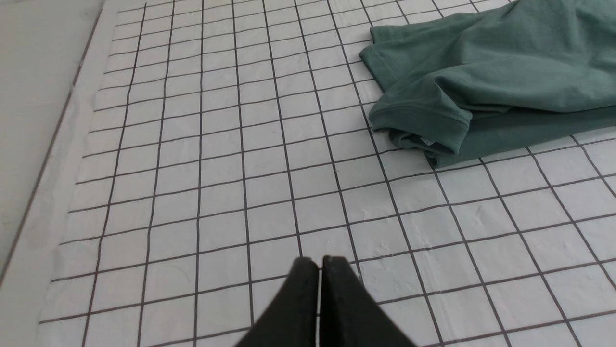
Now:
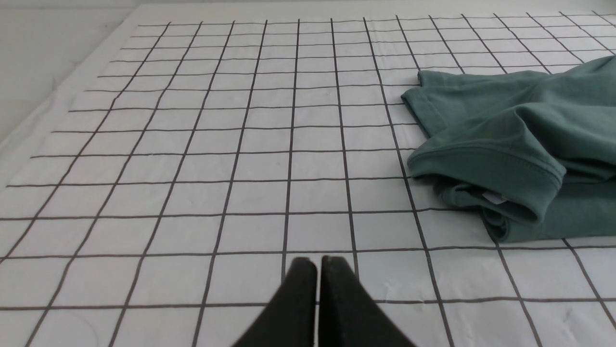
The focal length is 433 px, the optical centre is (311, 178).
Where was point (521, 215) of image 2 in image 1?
[445, 151]
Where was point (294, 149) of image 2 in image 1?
[283, 117]
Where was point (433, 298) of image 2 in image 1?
[393, 213]
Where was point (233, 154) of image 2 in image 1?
[237, 129]
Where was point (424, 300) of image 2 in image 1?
[388, 215]
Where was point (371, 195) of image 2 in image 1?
[346, 146]
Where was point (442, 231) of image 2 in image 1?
[397, 166]
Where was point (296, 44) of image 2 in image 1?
[263, 11]
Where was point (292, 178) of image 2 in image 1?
[287, 142]
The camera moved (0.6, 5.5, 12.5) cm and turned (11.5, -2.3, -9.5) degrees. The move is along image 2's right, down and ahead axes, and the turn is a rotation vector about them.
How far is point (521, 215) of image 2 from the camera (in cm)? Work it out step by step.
In image 1: (445, 151)
Lens distortion: small
Without the rotation = (445, 151) rotated by (-11.5, 2.3, 9.5) degrees = (462, 263)
Shift in x = 462 - 521 = -59 px
Pixels from centre = 462 - 311 = 151 px
Depth = (focal length * move right - pixels from centre * move ahead) / shift = (433 * 0.6 - 151 * 12.5) / (-59) = (259.8 - 1887.5) / (-59) = -1627.7 / (-59) = 27.6 cm
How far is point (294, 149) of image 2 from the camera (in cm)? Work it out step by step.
In image 1: (283, 117)
Lens distortion: small
Without the rotation = (283, 117) rotated by (-11.5, 2.3, 9.5) degrees = (304, 202)
Shift in y = 202 - 149 = 53 px
Pixels from centre = 202 - 178 = 24 px
Depth = (focal length * move down - pixels from centre * move ahead) / shift = (433 * 5.5 - 24 * 12.5) / 53 = (2381.5 - 300) / 53 = 2081.5 / 53 = 39.3 cm
